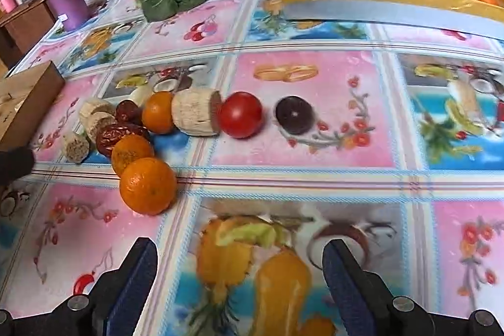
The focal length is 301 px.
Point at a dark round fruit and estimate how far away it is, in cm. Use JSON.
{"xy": [294, 114], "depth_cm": 19.1}
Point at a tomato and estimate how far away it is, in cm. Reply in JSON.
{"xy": [241, 114], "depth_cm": 19.5}
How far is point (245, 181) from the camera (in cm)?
19.0
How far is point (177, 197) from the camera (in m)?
0.194
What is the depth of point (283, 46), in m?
0.268
